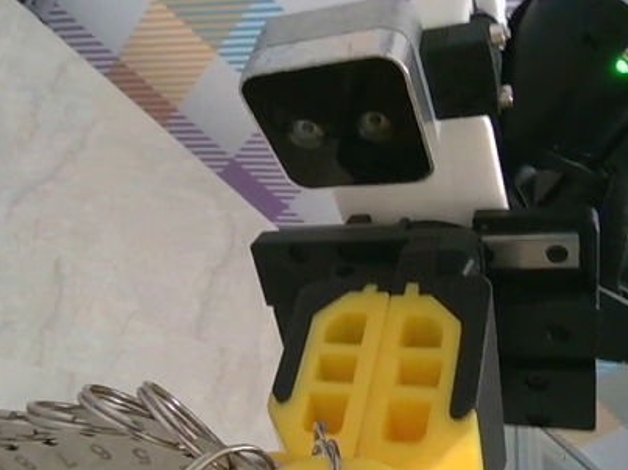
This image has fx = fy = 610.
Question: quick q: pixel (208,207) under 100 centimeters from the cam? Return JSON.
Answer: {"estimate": true}

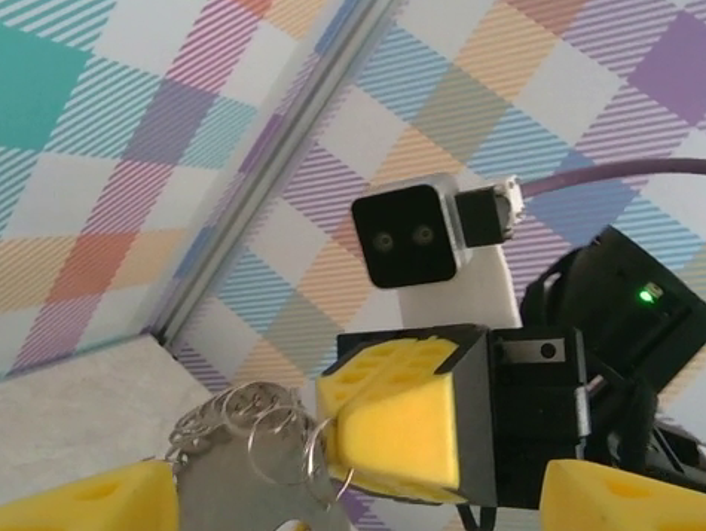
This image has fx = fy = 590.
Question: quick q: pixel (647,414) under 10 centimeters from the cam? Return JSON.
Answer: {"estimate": false}

